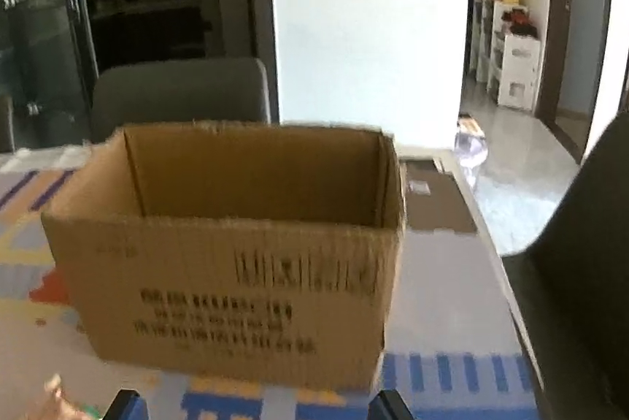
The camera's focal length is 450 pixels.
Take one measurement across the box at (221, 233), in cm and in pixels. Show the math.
Actual span: about 20.2 cm
Edge pixels: (204, 373), (235, 123)
Span in pixels = sqrt((235 - 204)^2 + (373 - 123)^2) = 252 px
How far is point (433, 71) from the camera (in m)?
1.232
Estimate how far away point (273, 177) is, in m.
0.378
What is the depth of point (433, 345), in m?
0.358
